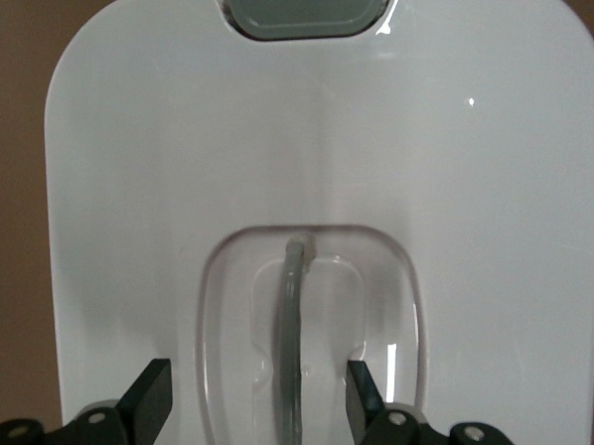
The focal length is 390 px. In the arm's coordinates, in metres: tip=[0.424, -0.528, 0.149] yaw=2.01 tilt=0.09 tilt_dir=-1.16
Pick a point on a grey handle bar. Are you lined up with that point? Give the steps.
Grey handle bar: at (292, 339)
Where the gripper would land: (259, 383)
Gap right in the image ≈ 0.015 m
Gap up in the image ≈ 0.021 m
Image right, in the arm's axes = (cos(yaw), sin(yaw)) = (cos(2.01), sin(2.01)) = (-0.425, 0.905)
Image up, in the arm's axes = (-sin(yaw), cos(yaw)) = (-0.905, -0.425)
Move = gap right × image right + gap up × image up = 0.015 × (-0.425, 0.905) + 0.021 × (-0.905, -0.425) = (-0.025, 0.005) m
New position = tip + move = (0.424, -0.528) + (-0.025, 0.005) = (0.399, -0.523) m
Distance to move = √((-0.025)² + 0.005²) = 0.025 m
Lined up (within 0.02 m)? 0.025 ≥ 0.02, so no
